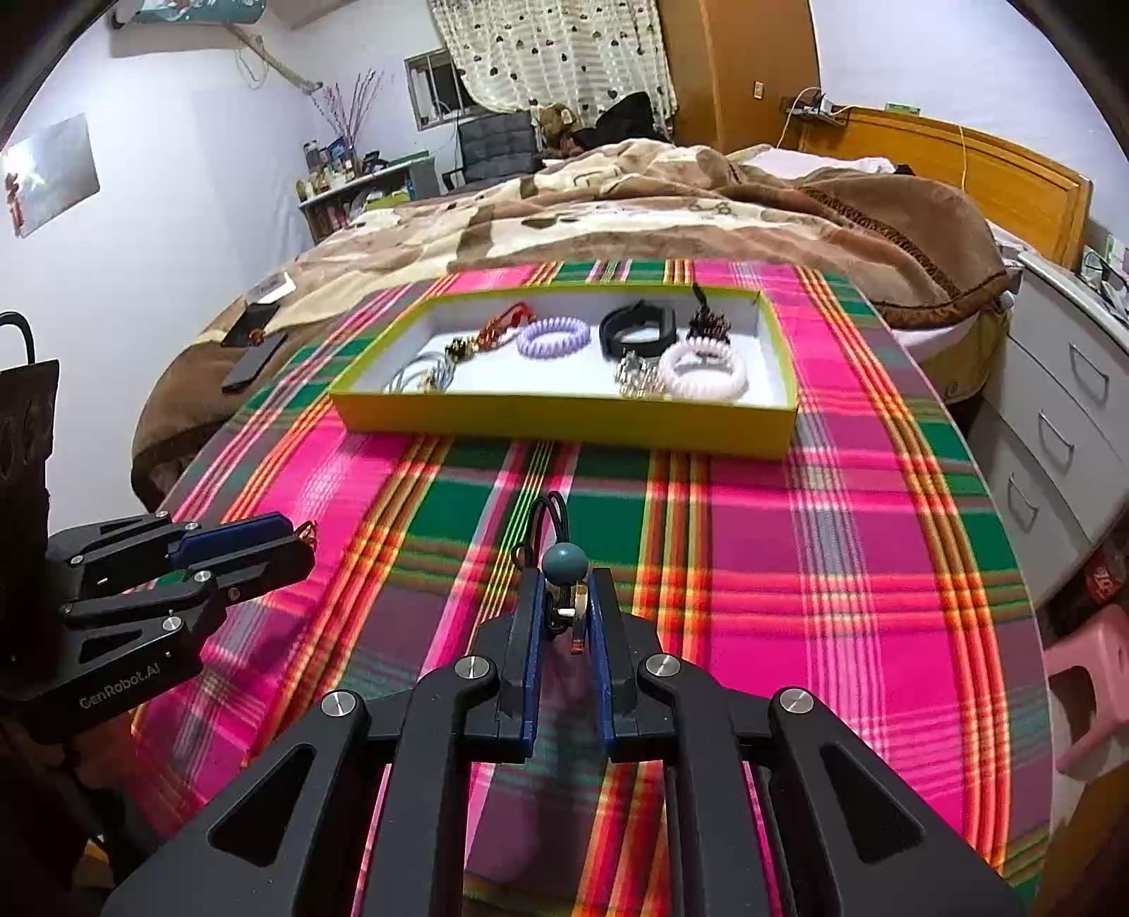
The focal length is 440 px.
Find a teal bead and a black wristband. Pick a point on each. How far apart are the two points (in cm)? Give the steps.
Teal bead: at (562, 565), depth ~ 11.8 cm
Black wristband: at (625, 319), depth ~ 30.7 cm
Difference in the image plane ~ 14.7 cm
Depth difference = 30.7 - 11.8 = 18.9 cm
Straight-line distance = sqrt(difference in the image plane**2 + depth difference**2) = sqrt(14.7**2 + 18.9**2) = 23.9 cm
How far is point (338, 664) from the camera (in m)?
0.16
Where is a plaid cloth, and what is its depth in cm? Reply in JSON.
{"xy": [852, 568], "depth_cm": 15.4}
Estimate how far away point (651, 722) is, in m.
0.07
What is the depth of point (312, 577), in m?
0.19
